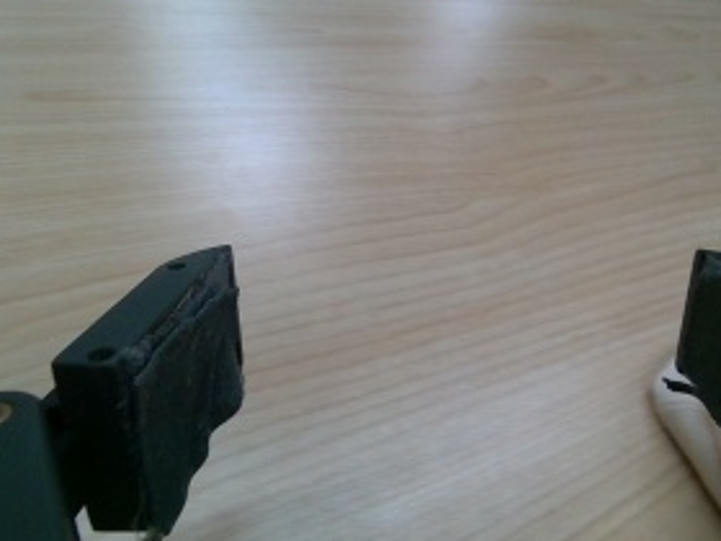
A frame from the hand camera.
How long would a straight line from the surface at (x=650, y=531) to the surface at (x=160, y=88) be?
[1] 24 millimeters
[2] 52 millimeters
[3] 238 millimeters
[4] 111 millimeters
3
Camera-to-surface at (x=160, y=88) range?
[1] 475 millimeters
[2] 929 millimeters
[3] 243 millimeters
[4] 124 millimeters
3
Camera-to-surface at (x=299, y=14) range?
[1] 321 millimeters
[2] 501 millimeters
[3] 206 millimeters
1
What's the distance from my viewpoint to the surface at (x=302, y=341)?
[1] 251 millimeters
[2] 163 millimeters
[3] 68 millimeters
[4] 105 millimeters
2
